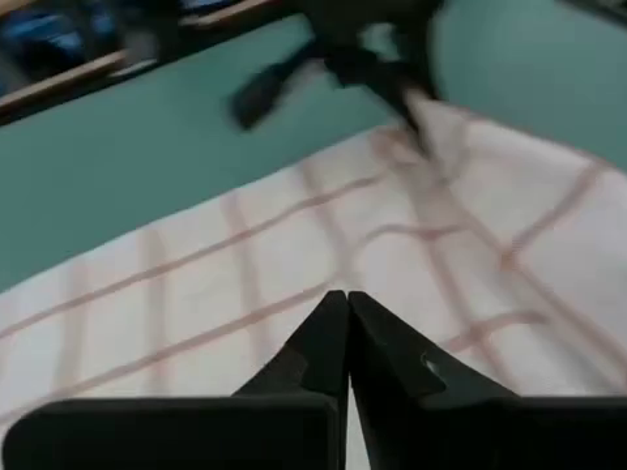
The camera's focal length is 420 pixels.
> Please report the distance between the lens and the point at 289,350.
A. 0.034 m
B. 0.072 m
B
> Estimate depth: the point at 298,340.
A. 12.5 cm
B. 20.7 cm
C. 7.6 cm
C
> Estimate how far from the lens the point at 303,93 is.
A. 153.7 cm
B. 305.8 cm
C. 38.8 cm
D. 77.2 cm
C
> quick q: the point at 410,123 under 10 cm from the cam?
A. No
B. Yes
A
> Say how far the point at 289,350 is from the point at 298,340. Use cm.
0.5 cm
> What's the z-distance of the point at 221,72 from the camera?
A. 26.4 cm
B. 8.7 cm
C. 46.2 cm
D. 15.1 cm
C
